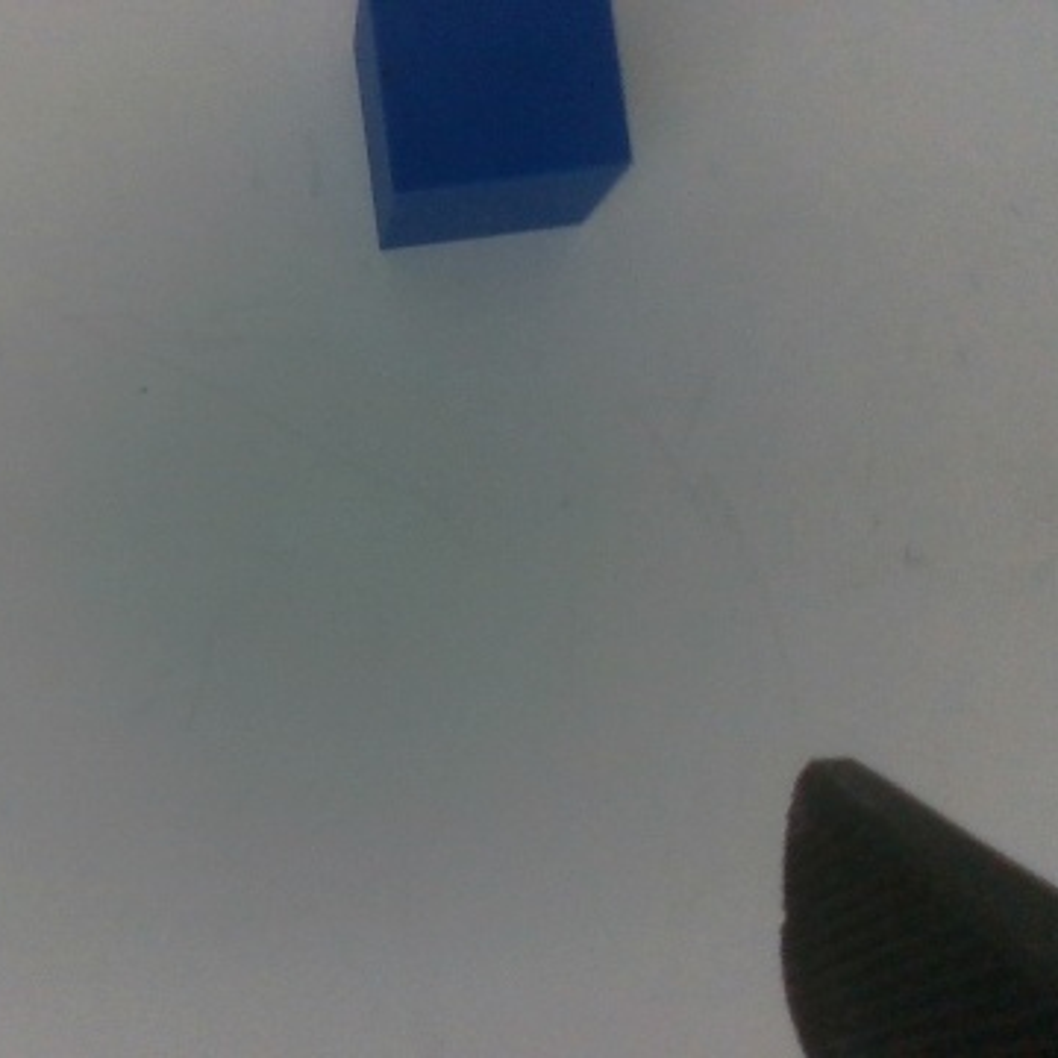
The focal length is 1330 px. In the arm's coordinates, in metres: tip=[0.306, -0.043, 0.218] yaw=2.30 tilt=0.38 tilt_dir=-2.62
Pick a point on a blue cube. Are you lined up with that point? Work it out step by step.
Blue cube: pixel (495, 119)
Spot straight below the gripper: (290, 665)
Gap right in the image ≈ 0.042 m
Gap up in the image ≈ 0.114 m
Image right, in the arm's axes = (cos(yaw), sin(yaw)) = (cos(2.30), sin(2.30)) = (-0.666, 0.746)
Image up, in the arm's axes = (-sin(yaw), cos(yaw)) = (-0.746, -0.666)
Move = gap right × image right + gap up × image up = 0.042 × (-0.666, 0.746) + 0.114 × (-0.746, -0.666) = (-0.113, -0.045) m
New position = tip + move = (0.306, -0.043) + (-0.113, -0.045) = (0.193, -0.088) m
Distance to move = √((-0.113)² + (-0.045)²) = 0.122 m
Lined up (within 0.02 m)? 0.122 ≥ 0.02, so no
